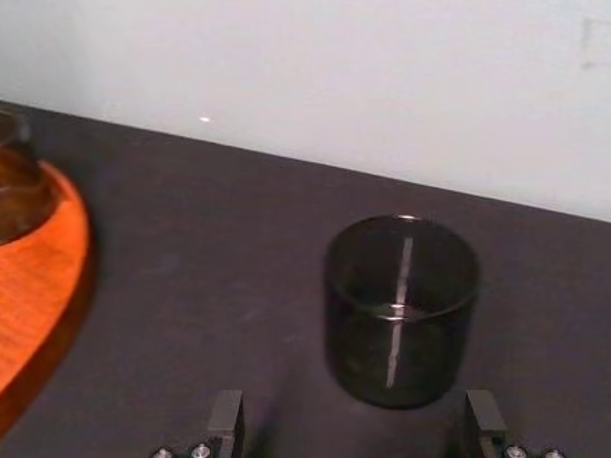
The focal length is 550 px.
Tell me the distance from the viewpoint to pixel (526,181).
35.7 cm
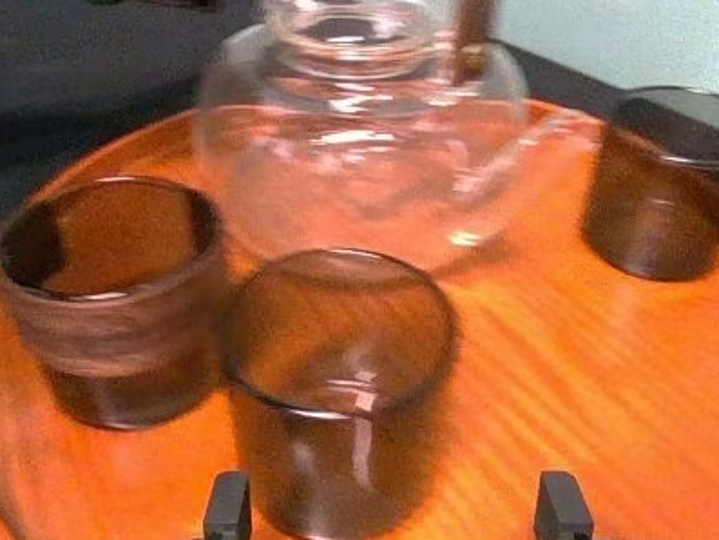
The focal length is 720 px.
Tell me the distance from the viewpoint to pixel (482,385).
25.5 cm
